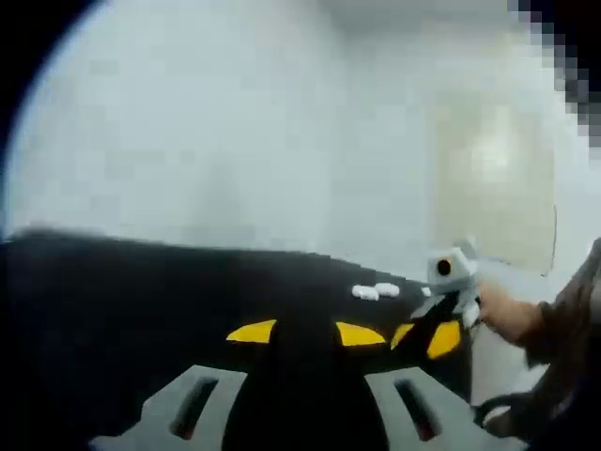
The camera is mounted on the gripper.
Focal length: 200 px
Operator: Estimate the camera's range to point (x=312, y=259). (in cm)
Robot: 77.7 cm
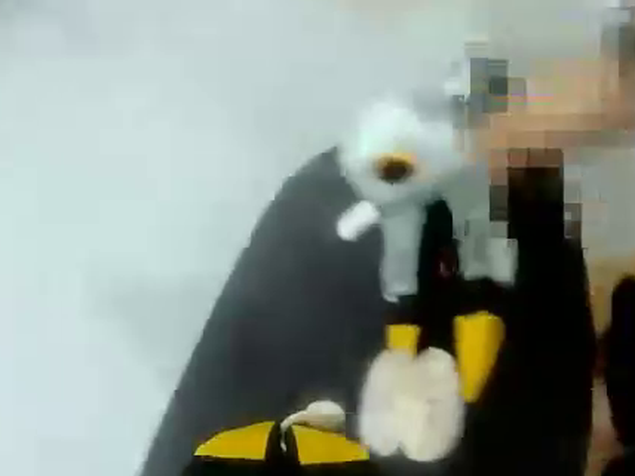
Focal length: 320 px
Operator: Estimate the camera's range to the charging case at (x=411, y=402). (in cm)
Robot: 14.9 cm
